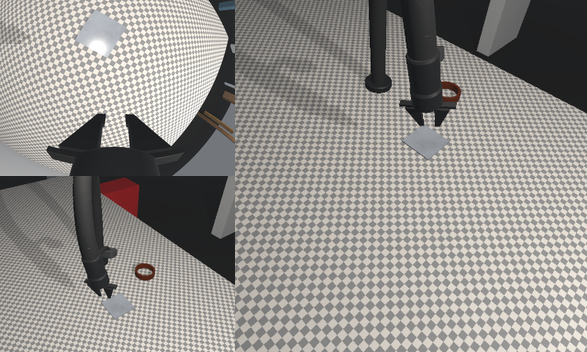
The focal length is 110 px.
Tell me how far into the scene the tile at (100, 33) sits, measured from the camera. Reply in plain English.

The tile at (100, 33) sits about 24.9 centimeters away.

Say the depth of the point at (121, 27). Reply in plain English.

About 25.3 centimeters from the camera.

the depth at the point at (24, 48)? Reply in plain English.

Around 21.4 centimeters.

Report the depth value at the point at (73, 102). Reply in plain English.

29.7 centimeters, roughly.

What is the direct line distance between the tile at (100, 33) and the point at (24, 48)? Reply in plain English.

~23.2 centimeters

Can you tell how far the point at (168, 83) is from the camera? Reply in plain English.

The point at (168, 83) sits about 34.1 centimeters away.

